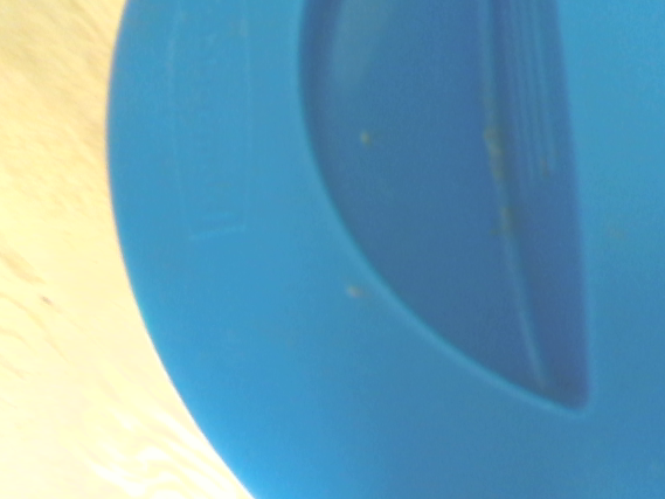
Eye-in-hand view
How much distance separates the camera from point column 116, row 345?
341mm
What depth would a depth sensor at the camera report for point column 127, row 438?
360mm
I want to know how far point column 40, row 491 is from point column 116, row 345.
89mm
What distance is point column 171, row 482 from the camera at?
371mm
